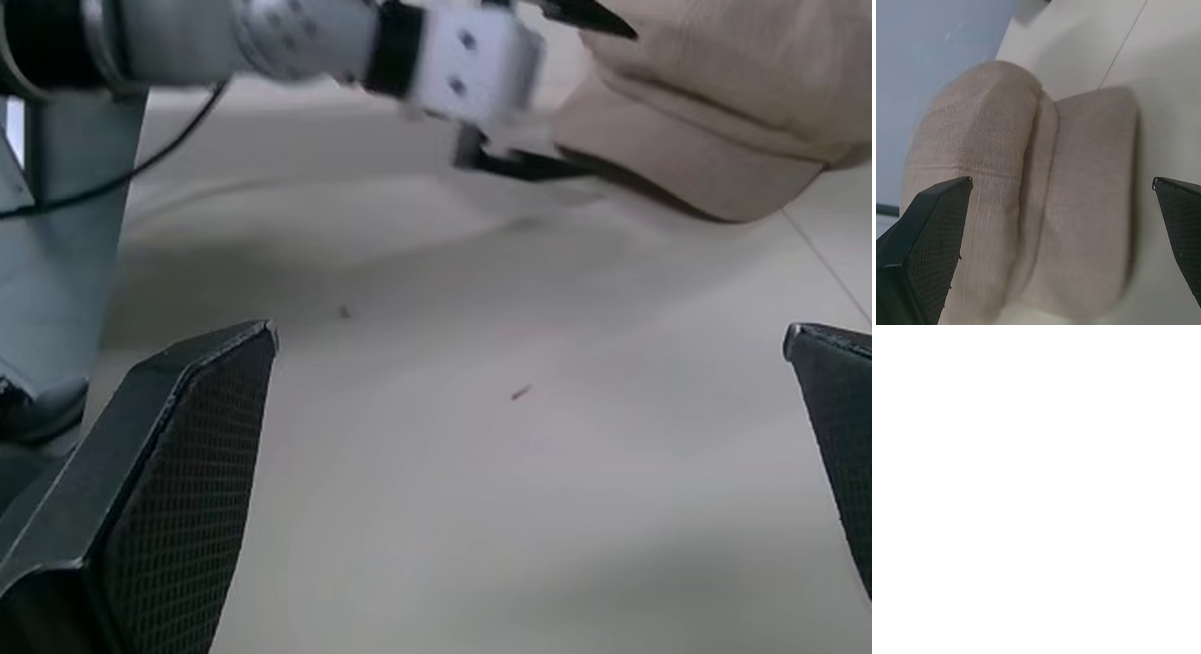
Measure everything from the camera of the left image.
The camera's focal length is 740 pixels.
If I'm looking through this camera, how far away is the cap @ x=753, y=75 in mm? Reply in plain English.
From the viewpoint of this photo, the cap @ x=753, y=75 is 408 mm away.
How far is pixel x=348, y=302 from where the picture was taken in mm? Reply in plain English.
Relative to the camera, pixel x=348, y=302 sits at a depth of 373 mm.
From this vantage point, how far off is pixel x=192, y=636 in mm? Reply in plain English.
The depth at pixel x=192, y=636 is 75 mm.
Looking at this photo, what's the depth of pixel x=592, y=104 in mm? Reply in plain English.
The distance between the lens and pixel x=592, y=104 is 465 mm.
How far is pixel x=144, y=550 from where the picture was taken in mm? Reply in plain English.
Measured from the camera, pixel x=144, y=550 is 63 mm away.
